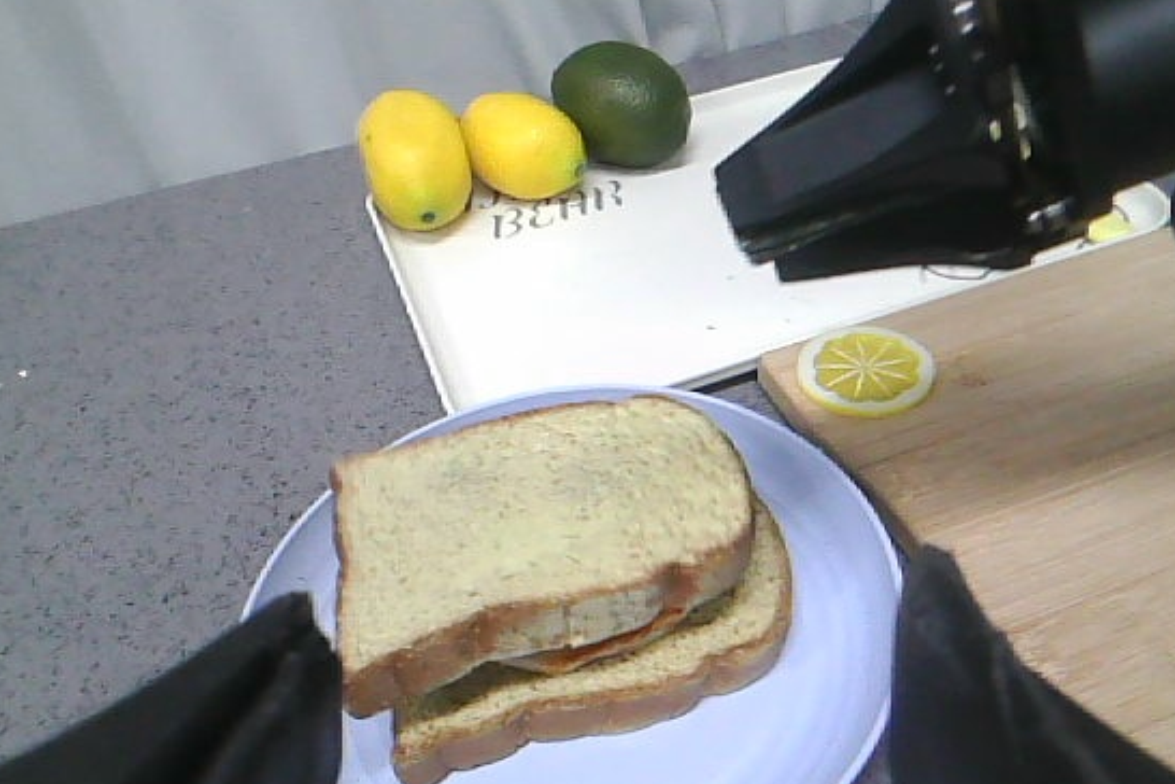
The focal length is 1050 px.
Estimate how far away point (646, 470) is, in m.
0.36
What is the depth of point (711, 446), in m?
0.37
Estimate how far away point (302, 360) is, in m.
0.53
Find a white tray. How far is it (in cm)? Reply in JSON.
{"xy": [623, 283], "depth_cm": 54.6}
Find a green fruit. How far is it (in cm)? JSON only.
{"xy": [623, 95], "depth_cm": 59.5}
